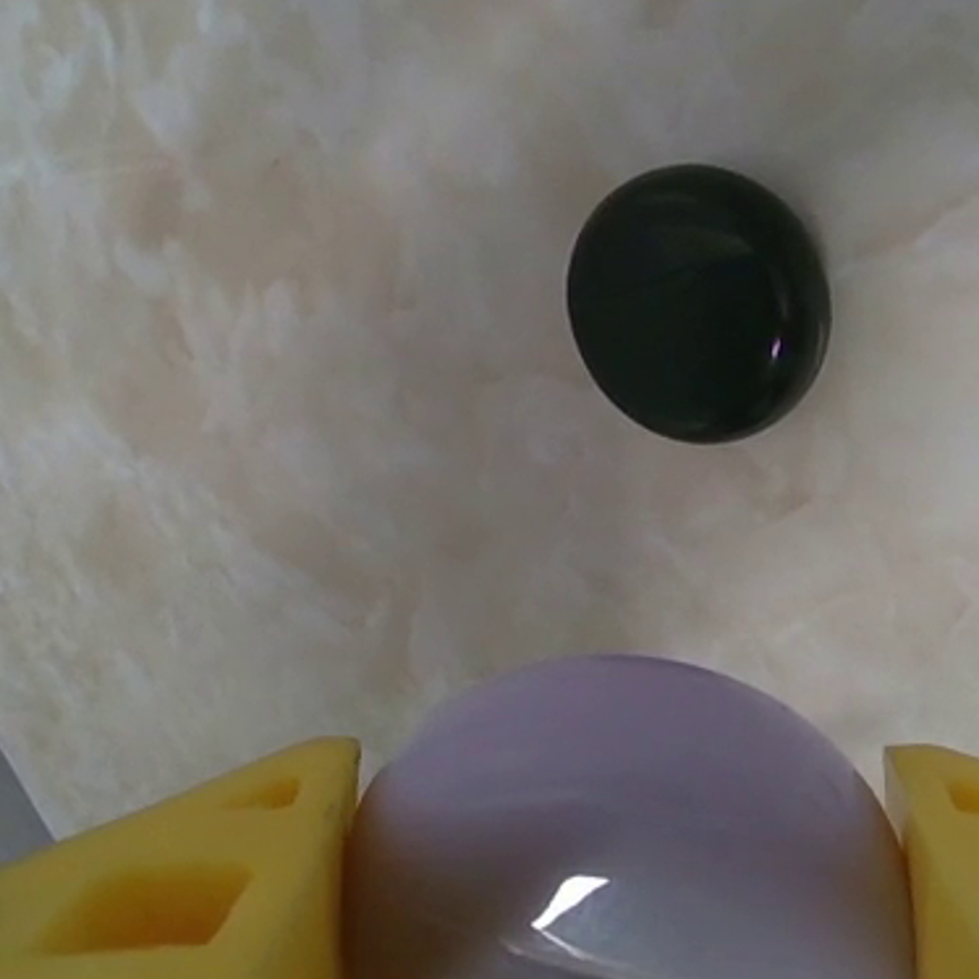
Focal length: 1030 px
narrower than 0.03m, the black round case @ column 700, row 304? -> no
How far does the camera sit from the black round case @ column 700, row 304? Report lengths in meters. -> 0.172m.
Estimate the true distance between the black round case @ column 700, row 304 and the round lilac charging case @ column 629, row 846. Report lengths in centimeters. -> Around 10.7cm.
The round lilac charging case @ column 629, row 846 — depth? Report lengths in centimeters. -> Looks like 7.9cm.
